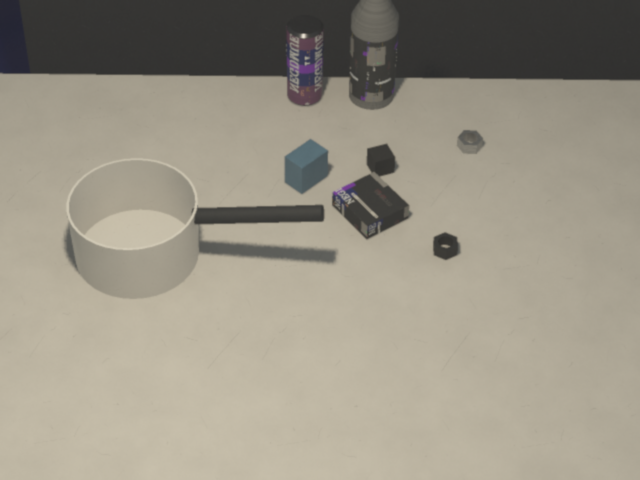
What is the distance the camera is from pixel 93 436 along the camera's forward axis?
6.123 feet

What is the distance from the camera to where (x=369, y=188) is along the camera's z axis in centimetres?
213.4

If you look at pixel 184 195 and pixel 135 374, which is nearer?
pixel 135 374

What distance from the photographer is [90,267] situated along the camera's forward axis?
6.577ft

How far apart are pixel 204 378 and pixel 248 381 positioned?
2.17 inches

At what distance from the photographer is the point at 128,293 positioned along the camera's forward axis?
6.610 feet

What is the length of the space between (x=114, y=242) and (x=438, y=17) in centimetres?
84.3

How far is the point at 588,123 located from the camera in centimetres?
227.5

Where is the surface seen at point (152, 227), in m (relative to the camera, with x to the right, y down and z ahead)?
(-0.228, -0.017, 2.108)

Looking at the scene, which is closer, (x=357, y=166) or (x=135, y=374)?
(x=135, y=374)

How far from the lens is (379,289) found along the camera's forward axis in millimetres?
2040

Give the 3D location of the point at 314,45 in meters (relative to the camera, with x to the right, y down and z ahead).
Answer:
(-0.008, -0.278, 2.213)

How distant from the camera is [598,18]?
2.66 meters

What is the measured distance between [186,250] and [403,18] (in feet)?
2.71

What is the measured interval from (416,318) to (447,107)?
1.384ft

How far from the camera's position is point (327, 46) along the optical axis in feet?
8.88

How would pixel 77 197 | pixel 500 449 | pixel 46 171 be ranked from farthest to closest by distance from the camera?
pixel 46 171, pixel 77 197, pixel 500 449
